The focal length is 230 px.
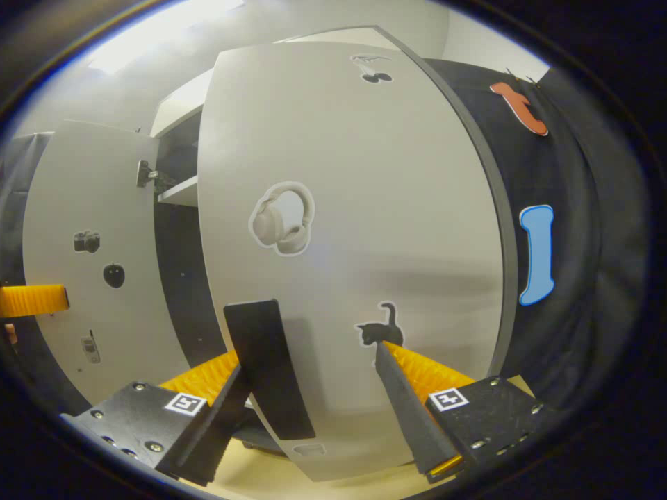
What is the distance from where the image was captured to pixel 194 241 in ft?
1.358

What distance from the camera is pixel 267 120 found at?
0.581 feet

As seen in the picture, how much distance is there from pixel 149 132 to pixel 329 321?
51.9 cm

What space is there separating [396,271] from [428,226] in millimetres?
45

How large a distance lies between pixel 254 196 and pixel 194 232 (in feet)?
1.112

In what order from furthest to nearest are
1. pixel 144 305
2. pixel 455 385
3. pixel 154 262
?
pixel 154 262
pixel 144 305
pixel 455 385

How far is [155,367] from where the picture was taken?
0.230m

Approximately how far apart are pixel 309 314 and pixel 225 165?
171mm

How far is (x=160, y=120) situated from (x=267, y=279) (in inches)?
18.48

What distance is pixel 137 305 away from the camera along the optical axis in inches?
9.41

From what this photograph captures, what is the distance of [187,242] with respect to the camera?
393mm

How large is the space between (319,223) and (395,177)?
0.072 meters

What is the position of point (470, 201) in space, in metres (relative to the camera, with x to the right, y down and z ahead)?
(0.112, -0.045, 0.153)

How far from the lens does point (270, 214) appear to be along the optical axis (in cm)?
17.2

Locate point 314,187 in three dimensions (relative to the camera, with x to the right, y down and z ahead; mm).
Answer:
(-14, -56, 169)

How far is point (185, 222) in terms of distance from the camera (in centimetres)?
39.2

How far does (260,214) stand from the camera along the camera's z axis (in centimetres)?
17.3

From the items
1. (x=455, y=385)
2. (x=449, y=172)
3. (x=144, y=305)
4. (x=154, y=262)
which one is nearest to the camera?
(x=455, y=385)

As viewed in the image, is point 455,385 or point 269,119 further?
point 269,119

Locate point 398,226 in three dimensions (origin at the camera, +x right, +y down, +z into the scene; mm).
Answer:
(48, -20, 160)

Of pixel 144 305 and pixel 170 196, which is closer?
pixel 144 305

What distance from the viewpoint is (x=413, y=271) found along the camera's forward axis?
0.515ft

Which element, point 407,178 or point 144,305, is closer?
point 407,178
